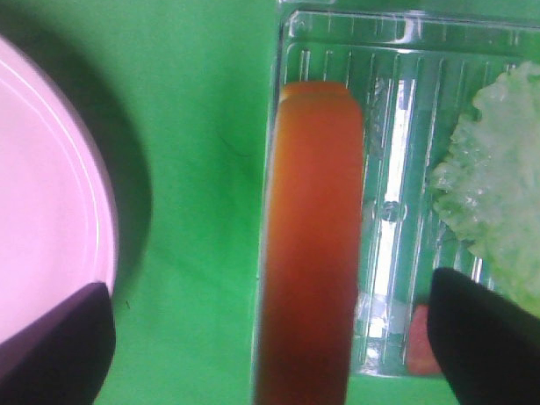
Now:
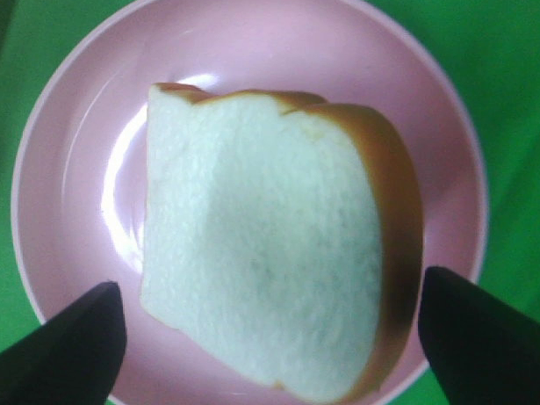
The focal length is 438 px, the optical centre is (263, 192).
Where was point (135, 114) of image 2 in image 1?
out of view
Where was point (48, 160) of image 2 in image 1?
out of view
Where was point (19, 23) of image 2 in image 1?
out of view
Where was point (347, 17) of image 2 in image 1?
out of view
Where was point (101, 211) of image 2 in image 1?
out of view
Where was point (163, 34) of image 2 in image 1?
out of view
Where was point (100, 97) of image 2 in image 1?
out of view
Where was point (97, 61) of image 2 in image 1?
out of view
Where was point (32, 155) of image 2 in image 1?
out of view
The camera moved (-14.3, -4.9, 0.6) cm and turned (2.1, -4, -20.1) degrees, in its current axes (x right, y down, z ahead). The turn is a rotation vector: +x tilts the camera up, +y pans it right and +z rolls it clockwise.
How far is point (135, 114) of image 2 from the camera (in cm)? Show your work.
Same point in image 1: out of view, so can't triangulate
Estimated depth ≈ 20.8 cm
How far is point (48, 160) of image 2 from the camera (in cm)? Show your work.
Same point in image 1: out of view, so can't triangulate
Estimated depth ≈ 20.1 cm
